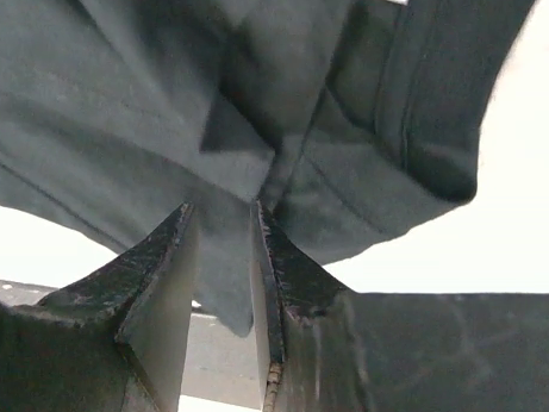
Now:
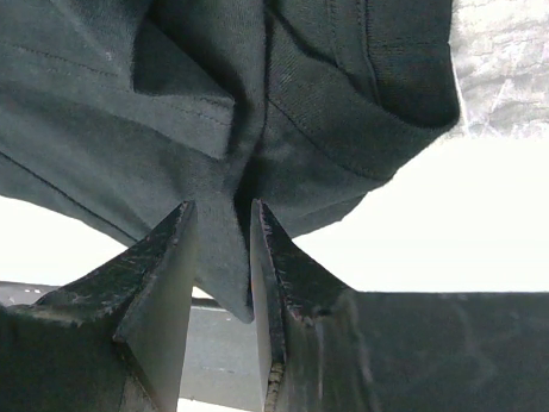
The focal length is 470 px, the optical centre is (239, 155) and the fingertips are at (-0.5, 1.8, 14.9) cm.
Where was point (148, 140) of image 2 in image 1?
[175, 175]
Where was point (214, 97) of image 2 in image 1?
[256, 147]
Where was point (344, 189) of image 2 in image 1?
[360, 238]
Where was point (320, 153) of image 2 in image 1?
[344, 204]
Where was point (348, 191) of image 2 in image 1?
[363, 239]
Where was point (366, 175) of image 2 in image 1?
[382, 229]
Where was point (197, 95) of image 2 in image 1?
[240, 145]
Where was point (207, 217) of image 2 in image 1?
[231, 253]
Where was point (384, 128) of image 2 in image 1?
[406, 192]
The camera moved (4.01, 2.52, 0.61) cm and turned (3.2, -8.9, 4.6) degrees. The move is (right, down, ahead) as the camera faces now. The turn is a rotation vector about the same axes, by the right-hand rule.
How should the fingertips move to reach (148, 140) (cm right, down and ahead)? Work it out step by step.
Match in image 1: (175, 175)
Lens distortion: small
Corrected for the turn = (175, 175) rotated by (-3.2, 8.9, -4.6) degrees = (251, 203)
Disparity in x = 251 - 148 = 103 px
Pixels from centre = 251 - 239 = 12 px
Depth = (focal length * move right - pixels from centre * move ahead) / disparity = (470 * 4.01 - 12 * 0.61) / 103 = (1884.7 - 7.32) / 103 = 1877.38 / 103 = 18.2 cm
Right of the camera = (x - centre x) * depth / focal length = (148 - 239) * 18.2 / 470 = -3.5 cm
Down from the camera = (y - centre y) * depth / focal length = (140 - 155) * 18.2 / 470 = -0.6 cm
Offset = (right, down, depth) - fingertips = (-3.5, -0.6, 18.2) - (-0.5, 1.8, 14.9) = (-3.0, -2.4, 3.3) cm
Between the fingers? no
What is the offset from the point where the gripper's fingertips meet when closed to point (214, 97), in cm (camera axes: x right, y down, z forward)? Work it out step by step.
Match in image 1: (256, 147)
Lens distortion: small
Corrected for the turn = (256, 147) rotated by (-3.2, 8.9, -4.6) degrees = (330, 169)
Disparity in x = 330 - 214 = 116 px
Pixels from centre = 330 - 239 = 91 px
Depth = (focal length * move right - pixels from centre * move ahead) / disparity = (470 * 4.01 - 91 * 0.61) / 116 = (1884.7 - 55.51) / 116 = 1829.19 / 116 = 15.8 cm
Right of the camera = (x - centre x) * depth / focal length = (214 - 239) * 15.8 / 470 = -0.8 cm
Down from the camera = (y - centre y) * depth / focal length = (97 - 155) * 15.8 / 470 = -1.9 cm
Offset = (right, down, depth) - fingertips = (-0.8, -1.9, 15.8) - (-0.5, 1.8, 14.9) = (-0.3, -3.7, 0.9) cm
Between the fingers? no
